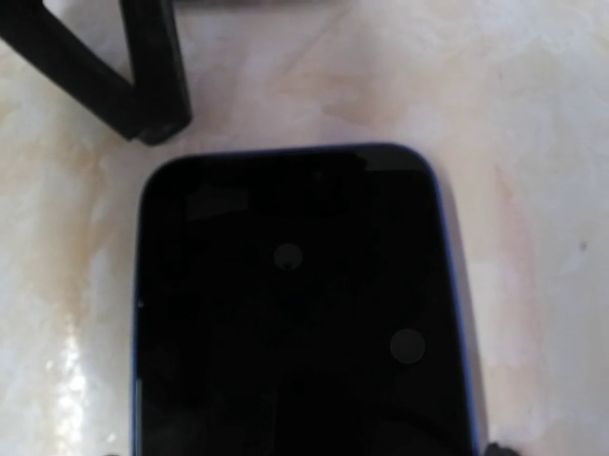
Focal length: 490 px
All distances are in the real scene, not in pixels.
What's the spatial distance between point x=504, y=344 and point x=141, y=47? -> About 114 mm, straight-line.
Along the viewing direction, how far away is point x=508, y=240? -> Point x=508, y=240 sits about 117 mm away.
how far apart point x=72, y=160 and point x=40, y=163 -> 11 mm or so.
